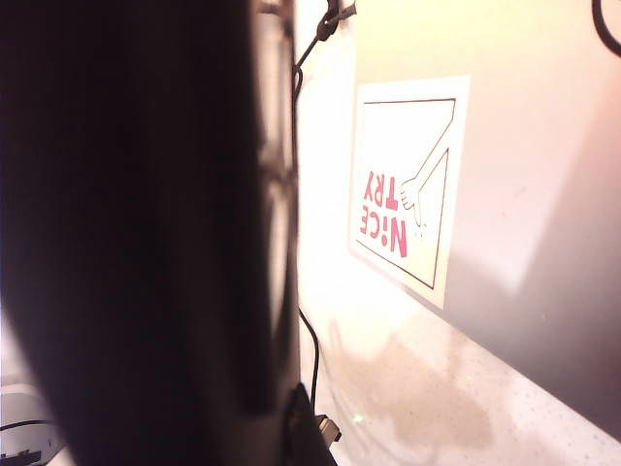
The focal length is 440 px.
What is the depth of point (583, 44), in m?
0.12
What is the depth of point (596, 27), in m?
0.11
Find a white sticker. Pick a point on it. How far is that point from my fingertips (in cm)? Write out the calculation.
Where the fingertips would meet: pixel (274, 403), depth ≈ 9.6 cm
White sticker: pixel (408, 195), depth ≈ 19.9 cm
Ahead = object depth - fingertip depth = 19.9 - 9.6 = 10.3 cm
Right of the fingertips ≈ 5.1 cm
Down from the fingertips ≈ -5.3 cm
Total distance = sqrt(ahead^2 + right^2 + down^2) = sqrt(10.3^2 + 5.1^2 + (-5.3)^2) = 12.7 cm
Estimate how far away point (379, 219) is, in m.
0.23
